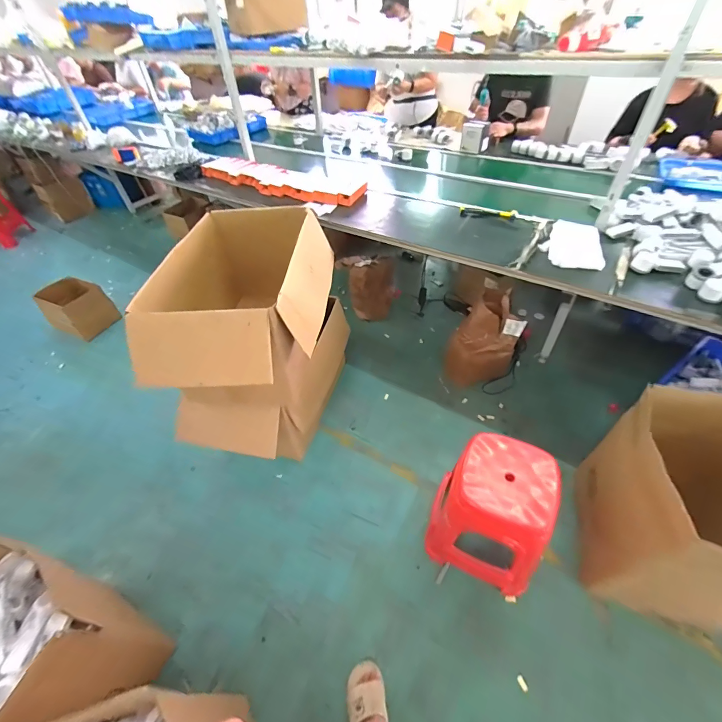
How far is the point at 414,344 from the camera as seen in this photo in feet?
7.186

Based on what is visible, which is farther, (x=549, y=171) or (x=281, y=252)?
(x=549, y=171)

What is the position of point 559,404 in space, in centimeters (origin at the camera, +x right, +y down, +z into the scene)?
(107.0, 23.6, 188.6)

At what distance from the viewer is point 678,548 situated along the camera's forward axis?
102.5 centimetres

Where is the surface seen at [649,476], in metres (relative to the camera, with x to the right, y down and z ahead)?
(0.856, 0.344, 1.036)

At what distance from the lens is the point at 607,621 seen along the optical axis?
119.5cm

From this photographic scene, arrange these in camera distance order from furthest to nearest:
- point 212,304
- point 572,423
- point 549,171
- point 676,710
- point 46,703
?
point 549,171 → point 572,423 → point 212,304 → point 676,710 → point 46,703

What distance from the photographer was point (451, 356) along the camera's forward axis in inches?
68.59

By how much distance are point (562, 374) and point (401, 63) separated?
1.624 meters

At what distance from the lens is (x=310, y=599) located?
1.249 m

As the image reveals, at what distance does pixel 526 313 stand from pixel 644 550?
139.9 centimetres

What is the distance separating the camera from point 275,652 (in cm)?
117.2

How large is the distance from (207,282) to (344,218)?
0.737 meters

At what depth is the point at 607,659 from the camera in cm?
116.0

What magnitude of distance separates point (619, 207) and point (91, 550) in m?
2.555

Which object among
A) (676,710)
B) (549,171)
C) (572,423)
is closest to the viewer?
(676,710)

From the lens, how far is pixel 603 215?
134.5 centimetres

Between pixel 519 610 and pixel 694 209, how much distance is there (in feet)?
5.182

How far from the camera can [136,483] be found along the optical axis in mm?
1560

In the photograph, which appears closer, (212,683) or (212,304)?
(212,683)

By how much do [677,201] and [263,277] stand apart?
69.55 inches

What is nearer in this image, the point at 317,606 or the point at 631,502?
the point at 631,502

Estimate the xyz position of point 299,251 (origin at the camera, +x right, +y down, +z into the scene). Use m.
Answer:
(-0.208, -0.370, 1.180)
